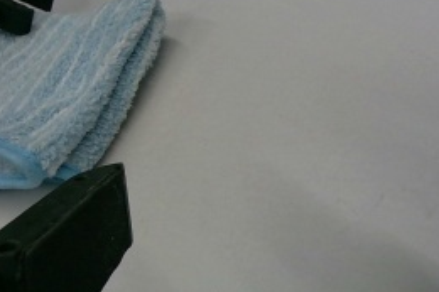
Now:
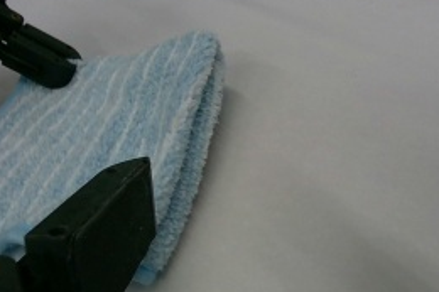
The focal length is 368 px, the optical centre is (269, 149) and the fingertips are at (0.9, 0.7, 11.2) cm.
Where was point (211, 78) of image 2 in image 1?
[149, 28]
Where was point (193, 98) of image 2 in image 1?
[127, 40]
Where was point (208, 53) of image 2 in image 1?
[146, 6]
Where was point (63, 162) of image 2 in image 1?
[16, 94]
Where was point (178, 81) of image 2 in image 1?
[117, 27]
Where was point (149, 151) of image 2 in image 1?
[87, 82]
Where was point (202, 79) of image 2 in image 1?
[138, 27]
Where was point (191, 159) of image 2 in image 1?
[121, 90]
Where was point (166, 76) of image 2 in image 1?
[110, 25]
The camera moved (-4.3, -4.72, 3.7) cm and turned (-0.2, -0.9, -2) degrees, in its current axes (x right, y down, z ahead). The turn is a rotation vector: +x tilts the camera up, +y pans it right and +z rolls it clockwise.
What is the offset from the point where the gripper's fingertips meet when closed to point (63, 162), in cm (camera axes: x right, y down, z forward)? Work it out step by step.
Same point in image 1: (16, 94)
Lens distortion: small
Without the rotation = (16, 94) rotated by (0.2, 0.9, 2) degrees = (26, 85)
Shift in y = 85 - 162 = -77 px
Pixels from centre = 85 - 149 = -64 px
Depth = (focal length × move down - pixels from centre × move ahead) / shift = (368 × (-4.72) - (-64) × 3.7) / (-77) = (-1736.96 - (-236.8)) / (-77) = -1500.16 / (-77) = 19.5 cm
Right of the camera = (x - centre x) × depth / focal length = (63 - 269) × 19.5 / 368 = -10.9 cm
Down from the camera = (y - centre y) × depth / focal length = (162 - 149) × 19.5 / 368 = 0.7 cm
Offset = (right, down, depth) - fingertips = (-10.9, 0.7, 19.5) - (0.9, 0.7, 11.2) = (-11.8, 0.0, 8.3) cm
Between the fingers? no
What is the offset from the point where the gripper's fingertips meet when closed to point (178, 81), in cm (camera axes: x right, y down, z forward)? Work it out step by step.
Same point in image 1: (117, 27)
Lens distortion: small
Without the rotation = (117, 27) rotated by (0.2, 0.9, 2) degrees = (128, 21)
Shift in y = 21 - 81 = -60 px
Pixels from centre = 21 - 149 = -128 px
Depth = (focal length × move down - pixels from centre × move ahead) / shift = (368 × (-4.72) - (-128) × 3.7) / (-60) = (-1736.96 - (-473.6)) / (-60) = -1263.36 / (-60) = 21.1 cm
Right of the camera = (x - centre x) × depth / focal length = (178 - 269) × 21.1 / 368 = -5.2 cm
Down from the camera = (y - centre y) × depth / focal length = (81 - 149) × 21.1 / 368 = -3.9 cm
Offset = (right, down, depth) - fingertips = (-5.2, -3.9, 21.1) - (0.9, 0.7, 11.2) = (-6.1, -4.6, 9.9) cm
Between the fingers? no
